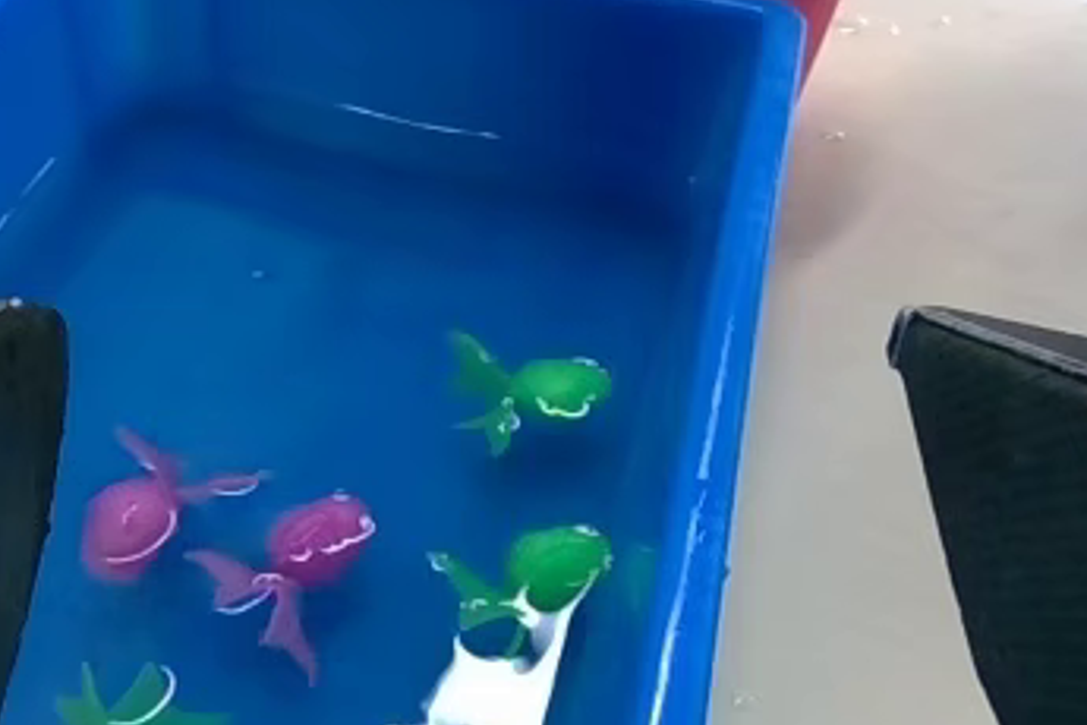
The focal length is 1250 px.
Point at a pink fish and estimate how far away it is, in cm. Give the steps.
Location: (316, 537)
Endpoints: (263, 601), (348, 495)
Span in pixels = √((348 - 263)² + (601 - 495)²) = 136 px
Actual span ≈ 2.8 cm
Depth = focal length · actual span / span in pixels = 1250 · 2.8 / 136 = 25.7 cm
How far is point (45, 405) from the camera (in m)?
0.095
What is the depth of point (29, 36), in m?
0.305
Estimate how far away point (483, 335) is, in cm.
30.9
